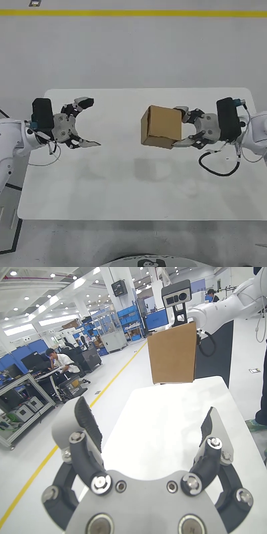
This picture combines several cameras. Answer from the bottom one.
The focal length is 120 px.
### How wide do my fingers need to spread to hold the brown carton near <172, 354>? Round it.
0.08 meters.

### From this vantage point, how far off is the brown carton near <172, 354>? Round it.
0.20 meters.

